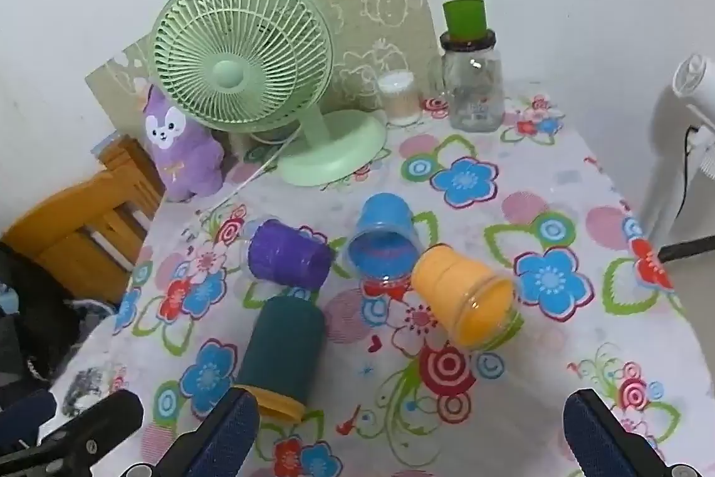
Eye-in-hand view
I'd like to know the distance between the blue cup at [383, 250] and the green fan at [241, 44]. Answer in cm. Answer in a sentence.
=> The distance of the blue cup at [383, 250] from the green fan at [241, 44] is about 26.3 cm.
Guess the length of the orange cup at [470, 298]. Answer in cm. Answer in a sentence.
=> In the real world, the longest dimension of the orange cup at [470, 298] is about 9.7 cm.
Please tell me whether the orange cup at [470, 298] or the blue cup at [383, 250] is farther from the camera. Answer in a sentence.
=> Of the orange cup at [470, 298] and the blue cup at [383, 250], the one sitting further away is the blue cup.
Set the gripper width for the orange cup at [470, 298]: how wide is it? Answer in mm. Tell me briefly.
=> The orange cup at [470, 298] is roughly 60 mm across.
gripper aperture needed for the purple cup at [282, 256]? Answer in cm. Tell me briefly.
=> Edge to edge, the purple cup at [282, 256] spans 5.9 cm.
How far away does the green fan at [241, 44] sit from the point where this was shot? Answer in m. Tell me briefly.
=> The green fan at [241, 44] sits 0.301 m from the camera.
